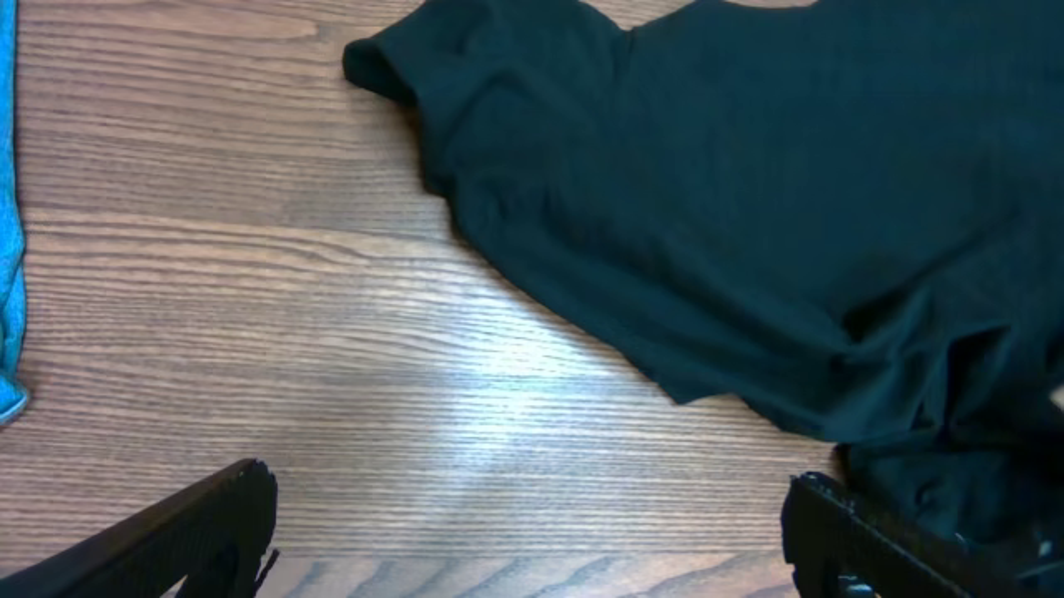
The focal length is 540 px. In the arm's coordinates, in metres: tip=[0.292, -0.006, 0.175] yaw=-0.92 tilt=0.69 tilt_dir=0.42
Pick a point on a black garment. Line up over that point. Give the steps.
Black garment: at (755, 181)
Where the gripper would land: (463, 443)
Error right in the image ≈ 0.175 m
Error up in the image ≈ 0.157 m
Image right, in the arm's axes = (cos(yaw), sin(yaw)) = (cos(-0.92), sin(-0.92)) = (0.606, -0.796)
Image up, in the arm's axes = (-sin(yaw), cos(yaw)) = (0.796, 0.606)
Move = error right * image right + error up * image up = 0.175 * (0.606, -0.796) + 0.157 * (0.796, 0.606) = (0.231, -0.044) m
Target = tip + move = (0.292, -0.006) + (0.231, -0.044) = (0.523, -0.050) m
Length of the move = sqrt(0.231^2 + (-0.044)^2) = 0.235 m
Lined up to begin with (within 0.02 m)? 0.235 >= 0.02, so no
